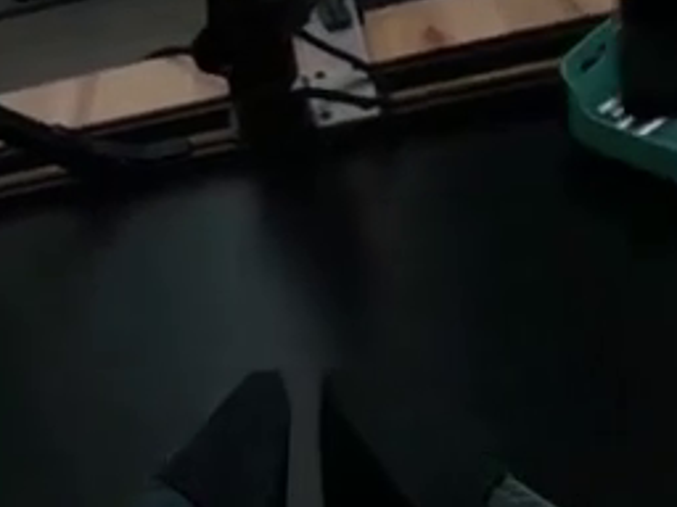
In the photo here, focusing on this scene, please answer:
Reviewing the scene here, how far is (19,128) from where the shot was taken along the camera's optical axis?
2.066 feet

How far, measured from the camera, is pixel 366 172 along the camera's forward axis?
0.65 m

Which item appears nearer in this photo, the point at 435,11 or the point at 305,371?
the point at 305,371

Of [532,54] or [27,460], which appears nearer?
[27,460]

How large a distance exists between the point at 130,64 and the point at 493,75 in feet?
1.12

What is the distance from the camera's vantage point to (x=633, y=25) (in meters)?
0.47

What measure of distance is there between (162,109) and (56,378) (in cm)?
27.1

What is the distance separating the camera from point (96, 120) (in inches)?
29.70

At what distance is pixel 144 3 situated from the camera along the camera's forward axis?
257.6cm

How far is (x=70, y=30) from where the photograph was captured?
99.63 inches

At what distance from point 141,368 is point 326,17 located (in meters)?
0.37

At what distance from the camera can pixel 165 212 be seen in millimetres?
648

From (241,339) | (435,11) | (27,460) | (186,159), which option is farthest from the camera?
(435,11)

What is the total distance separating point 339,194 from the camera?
2.081ft

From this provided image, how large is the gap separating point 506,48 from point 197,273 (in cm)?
31.1

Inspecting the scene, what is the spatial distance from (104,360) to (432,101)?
317mm

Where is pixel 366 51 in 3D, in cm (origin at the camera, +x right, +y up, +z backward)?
(2.1, 16.9, -72.7)

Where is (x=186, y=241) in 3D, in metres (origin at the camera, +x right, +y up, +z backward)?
(-0.113, 0.009, -0.623)

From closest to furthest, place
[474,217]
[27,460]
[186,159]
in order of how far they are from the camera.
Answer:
[27,460] → [474,217] → [186,159]

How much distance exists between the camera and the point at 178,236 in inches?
24.75

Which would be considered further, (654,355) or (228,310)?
(228,310)

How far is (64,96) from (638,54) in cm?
52.6

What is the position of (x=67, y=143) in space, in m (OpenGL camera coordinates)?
(-0.211, 0.085, -0.646)
